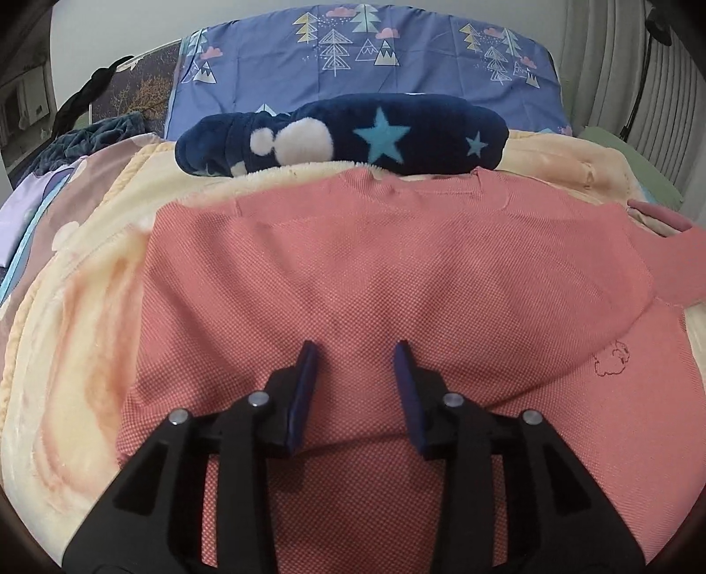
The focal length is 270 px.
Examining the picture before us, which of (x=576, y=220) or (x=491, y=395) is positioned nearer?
(x=491, y=395)

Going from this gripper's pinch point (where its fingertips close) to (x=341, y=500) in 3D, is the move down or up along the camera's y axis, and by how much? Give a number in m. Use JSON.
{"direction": "down", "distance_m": 0.042}

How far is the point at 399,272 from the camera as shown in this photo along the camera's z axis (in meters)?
0.14

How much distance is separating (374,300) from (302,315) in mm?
34

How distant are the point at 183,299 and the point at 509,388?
15.9cm

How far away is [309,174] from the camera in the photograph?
210 millimetres

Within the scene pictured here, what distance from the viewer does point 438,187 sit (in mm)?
207

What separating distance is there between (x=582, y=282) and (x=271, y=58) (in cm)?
95.1

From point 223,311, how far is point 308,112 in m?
0.22

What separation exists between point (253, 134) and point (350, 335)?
0.760 feet

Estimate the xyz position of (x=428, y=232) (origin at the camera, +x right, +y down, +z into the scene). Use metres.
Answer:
(0.047, -0.030, 0.162)

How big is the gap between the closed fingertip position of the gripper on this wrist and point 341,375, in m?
0.03

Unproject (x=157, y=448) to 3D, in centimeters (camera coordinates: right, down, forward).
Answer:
(-5.7, 4.9, 5.2)

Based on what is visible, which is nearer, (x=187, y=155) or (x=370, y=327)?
(x=370, y=327)

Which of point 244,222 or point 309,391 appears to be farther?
point 244,222

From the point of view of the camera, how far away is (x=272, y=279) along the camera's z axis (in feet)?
0.43

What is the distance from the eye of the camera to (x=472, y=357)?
0.11 m

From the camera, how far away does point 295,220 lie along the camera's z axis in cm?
16.9

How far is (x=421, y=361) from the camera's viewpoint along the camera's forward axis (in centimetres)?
10.9

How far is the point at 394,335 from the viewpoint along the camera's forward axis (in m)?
0.12

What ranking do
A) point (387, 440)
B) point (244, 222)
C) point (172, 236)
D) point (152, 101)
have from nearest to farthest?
point (387, 440)
point (172, 236)
point (244, 222)
point (152, 101)

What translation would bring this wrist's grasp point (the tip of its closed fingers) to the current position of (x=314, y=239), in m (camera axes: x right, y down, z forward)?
(-0.022, -0.059, 0.025)

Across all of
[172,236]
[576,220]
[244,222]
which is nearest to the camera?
[172,236]

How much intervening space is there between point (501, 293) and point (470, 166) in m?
0.17

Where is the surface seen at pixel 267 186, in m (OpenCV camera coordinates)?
(-0.066, -0.073, 0.195)

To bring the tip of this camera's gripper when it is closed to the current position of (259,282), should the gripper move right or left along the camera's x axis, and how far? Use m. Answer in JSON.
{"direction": "left", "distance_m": 0.047}

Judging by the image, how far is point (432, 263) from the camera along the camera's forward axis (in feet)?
0.47
